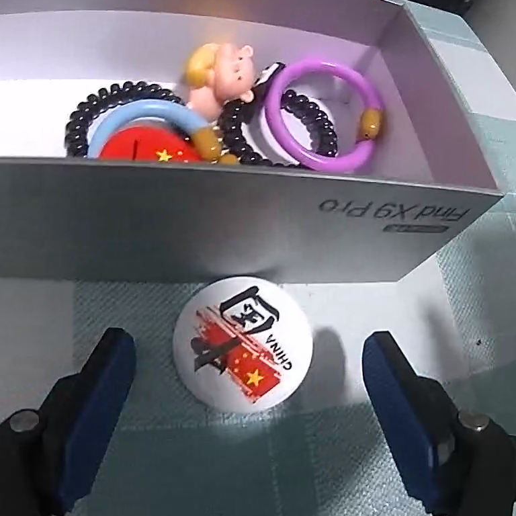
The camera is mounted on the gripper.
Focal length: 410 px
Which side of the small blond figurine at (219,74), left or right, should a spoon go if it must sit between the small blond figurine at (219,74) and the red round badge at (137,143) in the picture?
left
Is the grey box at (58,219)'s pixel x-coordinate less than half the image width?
yes
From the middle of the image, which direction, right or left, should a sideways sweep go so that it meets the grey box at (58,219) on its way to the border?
left
